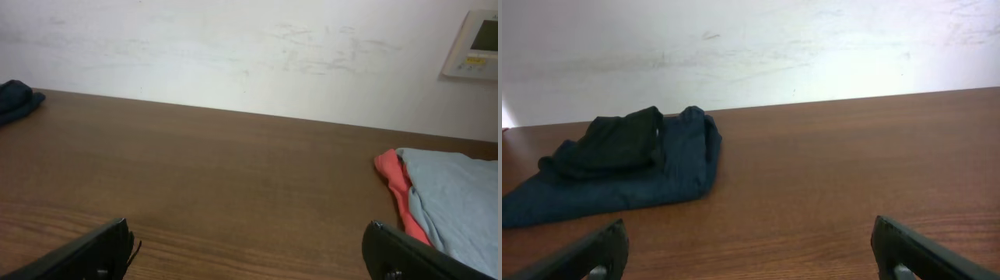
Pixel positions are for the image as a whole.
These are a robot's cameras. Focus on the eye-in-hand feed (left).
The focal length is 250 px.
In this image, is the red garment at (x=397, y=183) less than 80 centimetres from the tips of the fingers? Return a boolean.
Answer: True
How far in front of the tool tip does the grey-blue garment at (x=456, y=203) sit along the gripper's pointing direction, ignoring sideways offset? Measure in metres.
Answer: About 0.206 metres
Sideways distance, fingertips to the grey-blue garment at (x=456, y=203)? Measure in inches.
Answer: Right by 11.3 inches
